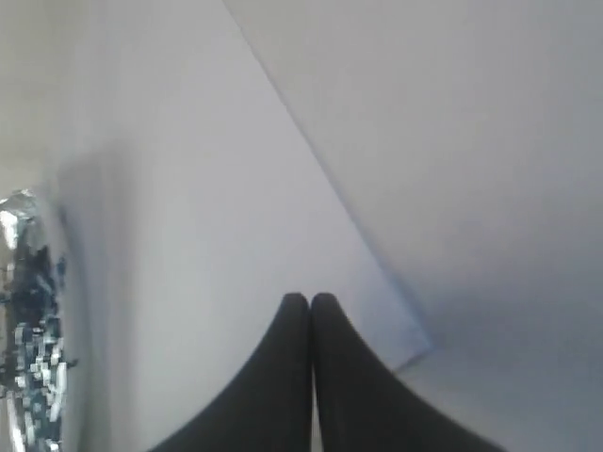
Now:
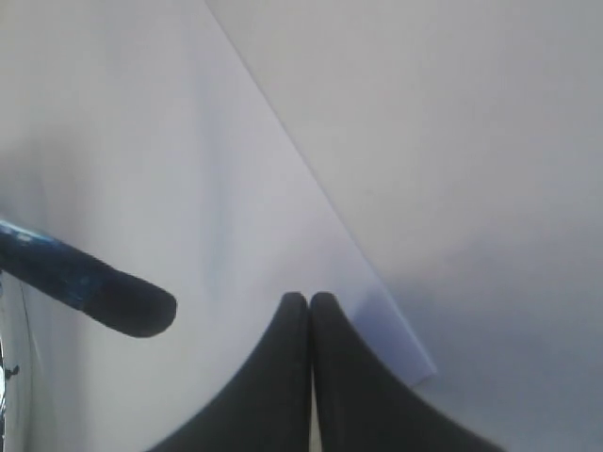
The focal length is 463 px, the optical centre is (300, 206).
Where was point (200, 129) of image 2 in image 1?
[232, 135]
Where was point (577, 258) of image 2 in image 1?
[563, 235]
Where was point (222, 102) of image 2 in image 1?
[251, 109]
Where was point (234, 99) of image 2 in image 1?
[260, 105]
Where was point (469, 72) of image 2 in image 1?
[462, 66]
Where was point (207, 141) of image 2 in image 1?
[239, 145]
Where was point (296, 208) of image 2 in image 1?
[315, 202]
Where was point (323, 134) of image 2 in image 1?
[337, 132]
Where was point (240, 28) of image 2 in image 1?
[264, 41]
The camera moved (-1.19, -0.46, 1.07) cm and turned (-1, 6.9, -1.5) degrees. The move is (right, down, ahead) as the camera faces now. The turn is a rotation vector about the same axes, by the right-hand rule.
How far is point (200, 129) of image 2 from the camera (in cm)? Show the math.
Match in image 1: (232, 135)
Lens distortion: small
With the camera's turn undone = (232, 135) rotated by (1, -6.9, 1.5) degrees = (176, 122)
Shift in x = 176 - 200 = -24 px
Pixels from centre = 176 - 300 = -124 px
Depth = (focal length * move right - pixels from centre * move ahead) / shift = (463 * (-1.19) - (-124) * 1.07) / (-24) = (-550.97 - (-132.68)) / (-24) = -418.29 / (-24) = 17.4 cm
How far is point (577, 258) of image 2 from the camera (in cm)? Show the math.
Match in image 1: (563, 235)
Lens distortion: small
With the camera's turn undone = (563, 235) rotated by (1, -6.9, 1.5) degrees = (493, 231)
Shift in x = 493 - 577 = -84 px
Pixels from centre = 493 - 300 = 193 px
Depth = (focal length * move right - pixels from centre * move ahead) / shift = (463 * (-1.19) - 193 * 1.07) / (-84) = (-550.97 - 206.51) / (-84) = -757.48 / (-84) = 9.0 cm
